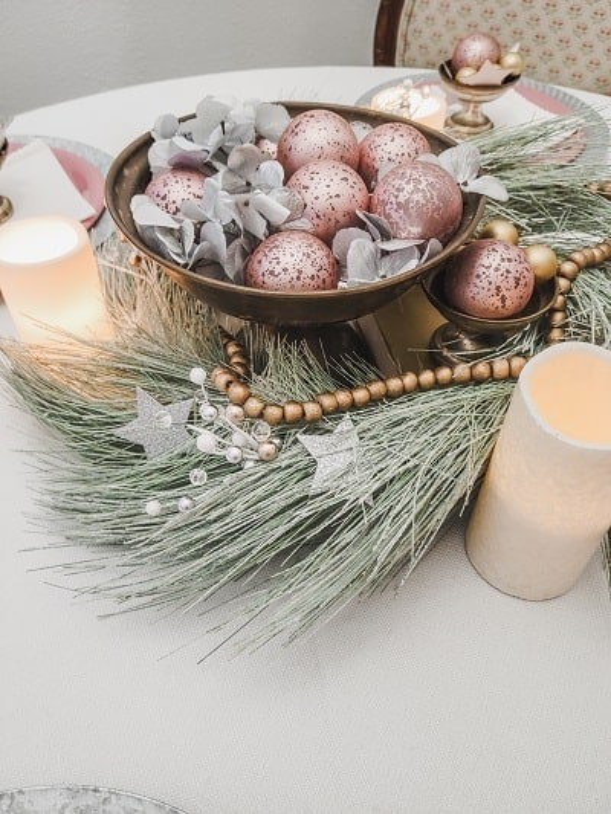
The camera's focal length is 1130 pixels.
How wide do my fingers need to spread to hold the silver glitter star at (158, 425)?
Around 5.8cm.

Not the pixel distance, the real one: how far is the brass pedestal bowl at (277, 301) from the glowing candle at (414, 103)?
Around 57.1cm.

To pick up the pink speckled ornament at (419, 202), how wide is it across?
Around 7.3cm.

The brass pedestal bowl at (277, 301) — depth?
Around 85.7cm.

What's the camera depth reading for the silver glitter star at (158, 425)?
Around 89.6cm.

